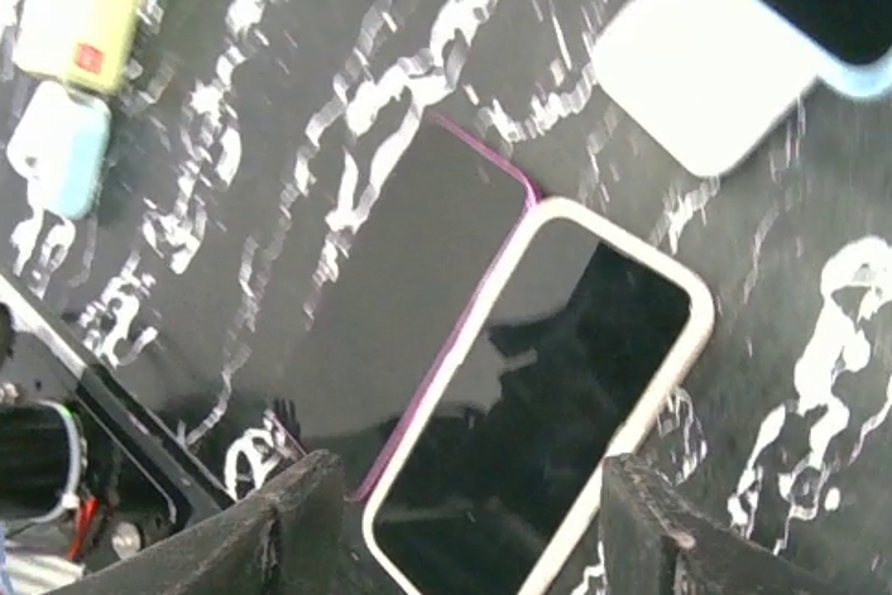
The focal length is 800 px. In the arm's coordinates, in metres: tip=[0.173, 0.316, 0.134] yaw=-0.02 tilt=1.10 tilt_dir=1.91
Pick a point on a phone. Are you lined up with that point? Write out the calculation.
Phone: at (575, 350)
Spot straight below the gripper: (707, 467)
Error right in the image ≈ -0.040 m
Error up in the image ≈ 0.039 m
Image right, in the arm's axes = (cos(yaw), sin(yaw)) = (cos(-0.02), sin(-0.02)) = (1.000, -0.020)
Image up, in the arm's axes = (-sin(yaw), cos(yaw)) = (0.020, 1.000)
Move = error right * image right + error up * image up = -0.040 * (1.000, -0.020) + 0.039 * (0.020, 1.000) = (-0.039, 0.040) m
Goal = tip + move = (0.173, 0.316) + (-0.039, 0.040) = (0.134, 0.356) m
Distance to move = sqrt((-0.039)^2 + 0.040^2) = 0.056 m
Lined up (within 0.02 m)? 0.056 >= 0.02, so no
